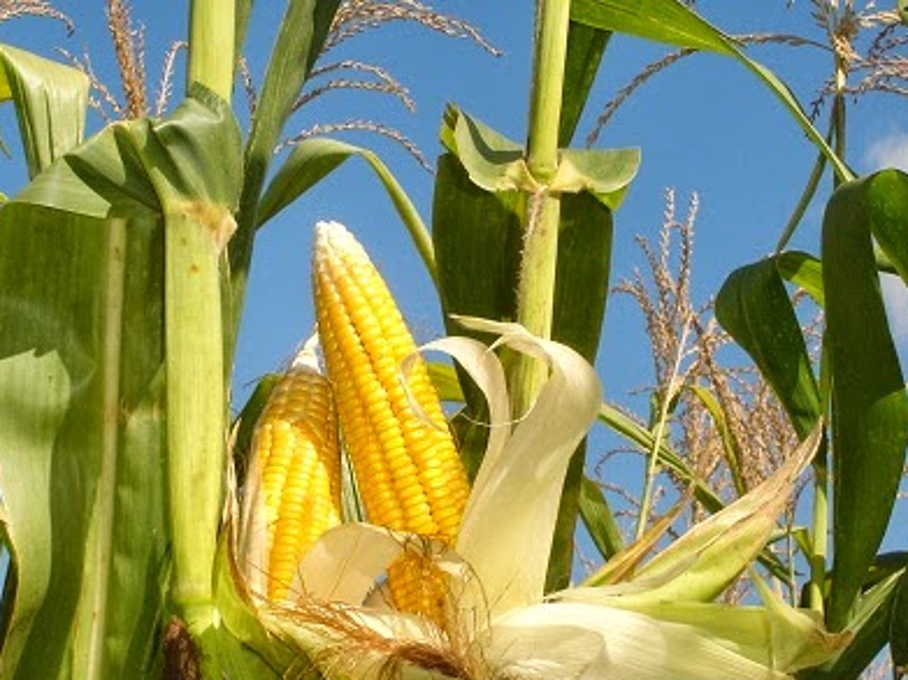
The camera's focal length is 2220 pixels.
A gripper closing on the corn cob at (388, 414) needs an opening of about 4.1 centimeters.
